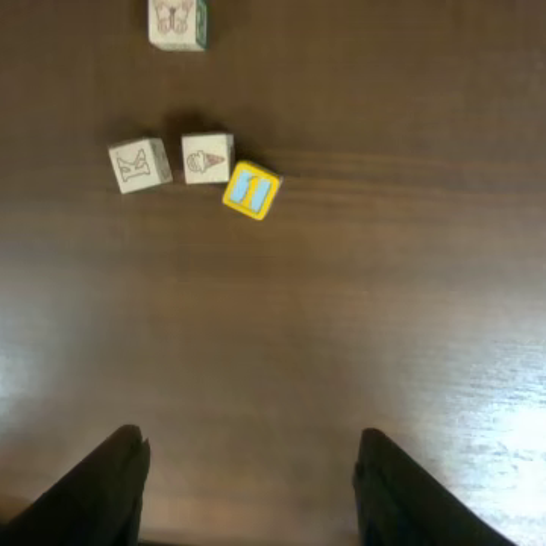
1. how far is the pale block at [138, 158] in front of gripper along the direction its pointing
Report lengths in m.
about 0.259 metres
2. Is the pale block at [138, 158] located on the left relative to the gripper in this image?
yes
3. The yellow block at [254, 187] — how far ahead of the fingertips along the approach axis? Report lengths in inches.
about 9.7 inches
